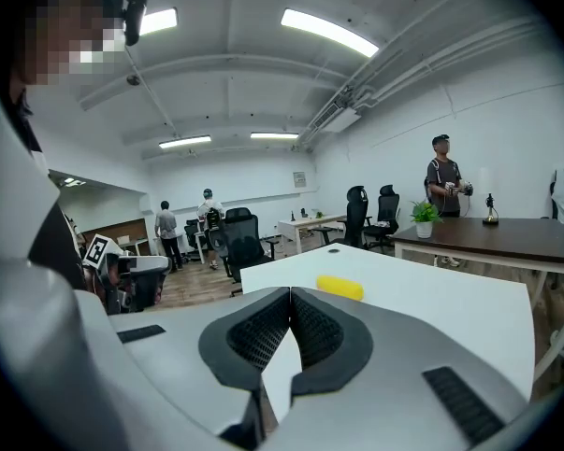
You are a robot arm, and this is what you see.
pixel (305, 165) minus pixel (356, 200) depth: 3.58 meters
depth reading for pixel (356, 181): 3.23 meters
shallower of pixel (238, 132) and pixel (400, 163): pixel (400, 163)
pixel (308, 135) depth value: 3.92 meters
